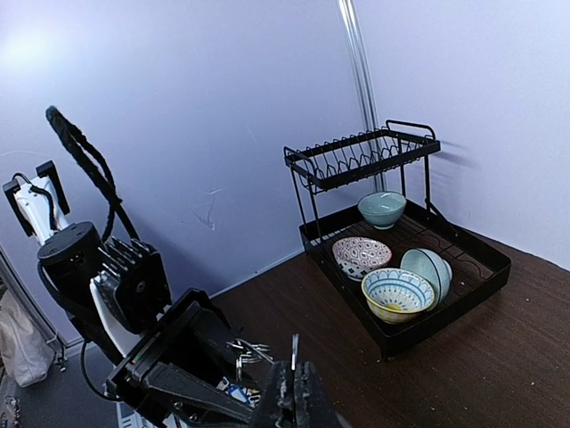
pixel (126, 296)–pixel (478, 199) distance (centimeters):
71.3
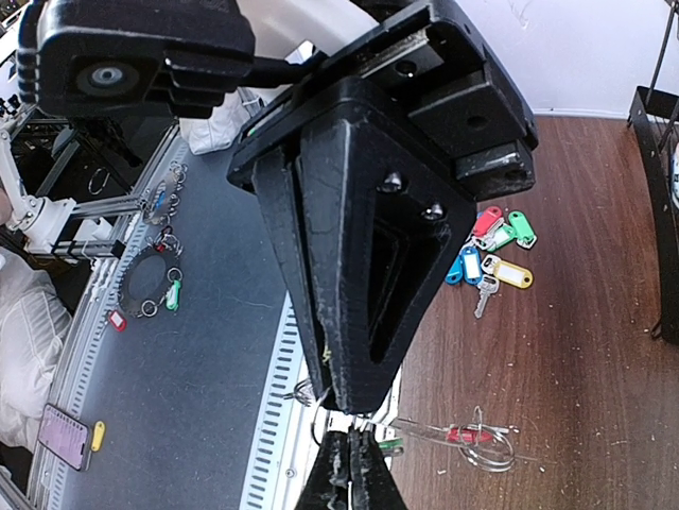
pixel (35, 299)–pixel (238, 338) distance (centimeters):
61.4
